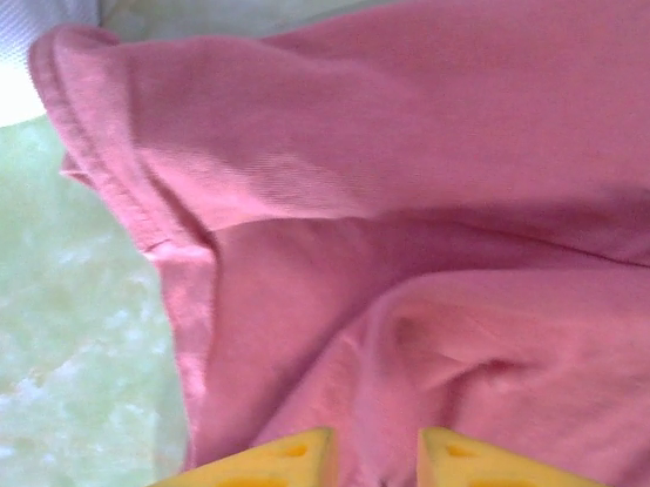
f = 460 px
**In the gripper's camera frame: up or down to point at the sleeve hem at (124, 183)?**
up

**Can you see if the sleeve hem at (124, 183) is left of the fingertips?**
yes

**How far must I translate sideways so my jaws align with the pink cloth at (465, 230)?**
right: 3.1 cm

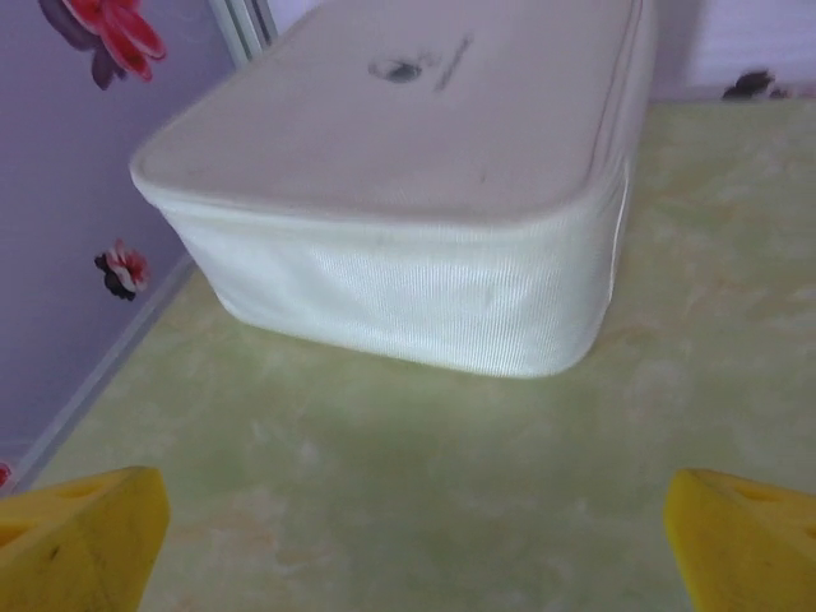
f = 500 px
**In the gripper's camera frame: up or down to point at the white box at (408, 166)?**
up

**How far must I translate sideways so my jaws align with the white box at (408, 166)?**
left: 0.3 cm

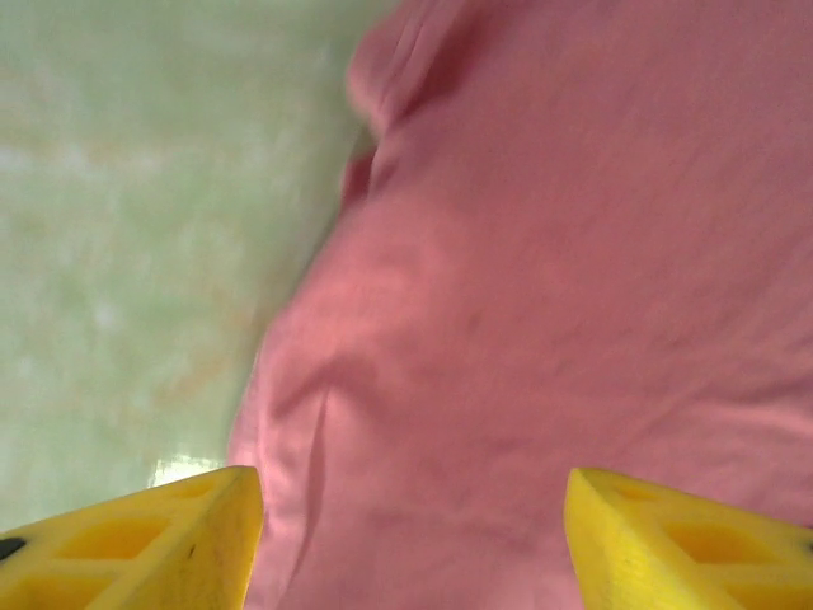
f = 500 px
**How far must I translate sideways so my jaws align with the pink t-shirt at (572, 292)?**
right: 7.1 cm

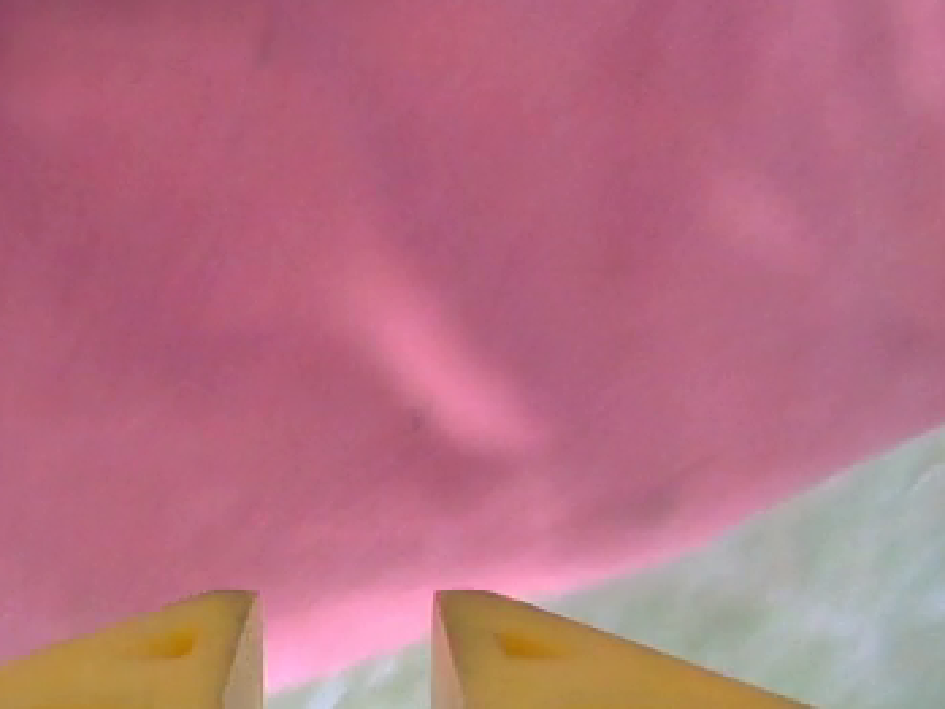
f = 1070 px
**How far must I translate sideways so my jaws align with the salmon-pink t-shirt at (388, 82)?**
right: 0.7 cm

